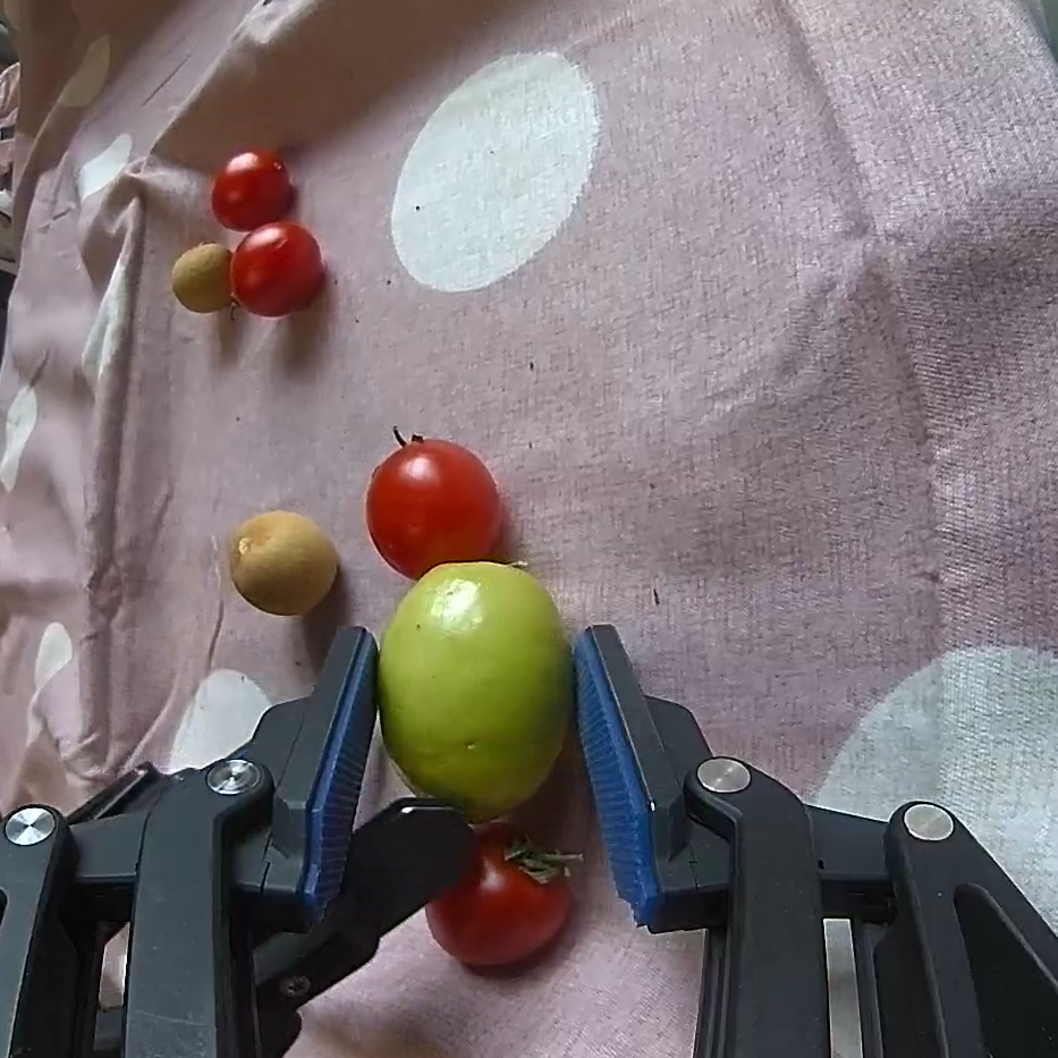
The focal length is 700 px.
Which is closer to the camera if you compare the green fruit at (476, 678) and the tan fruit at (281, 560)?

the green fruit

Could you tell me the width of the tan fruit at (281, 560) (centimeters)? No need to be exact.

3 centimetres

